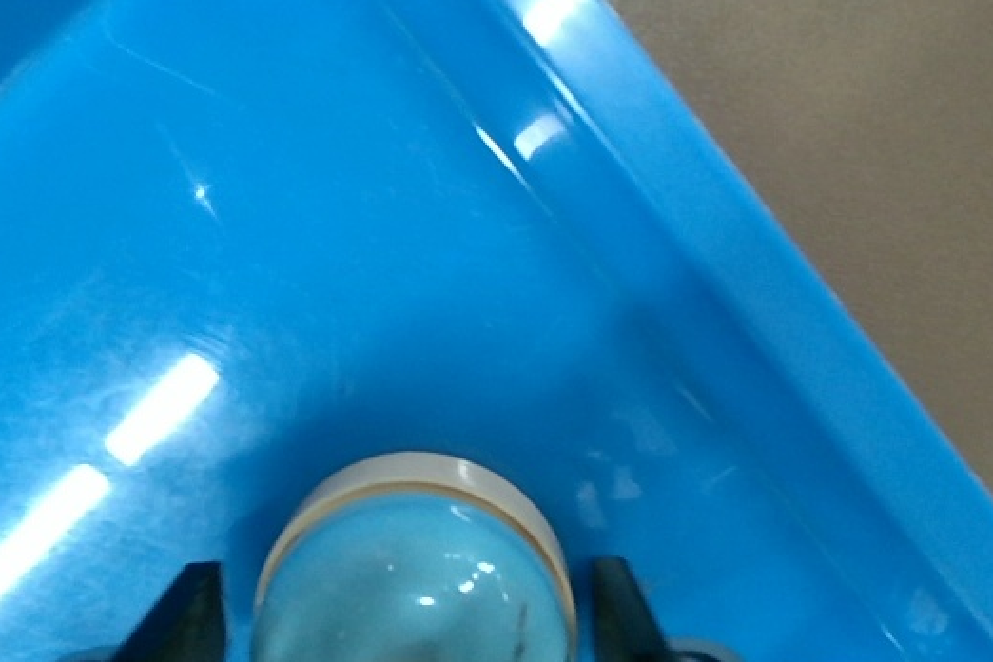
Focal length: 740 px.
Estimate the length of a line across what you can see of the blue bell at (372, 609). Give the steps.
True span ≈ 5.9 cm
Opposite edges: (255, 609), (575, 609)
Apparent span = 575 - 255 = 320 px
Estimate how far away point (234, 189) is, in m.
0.15
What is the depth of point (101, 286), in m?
0.15
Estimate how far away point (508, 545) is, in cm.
12.9
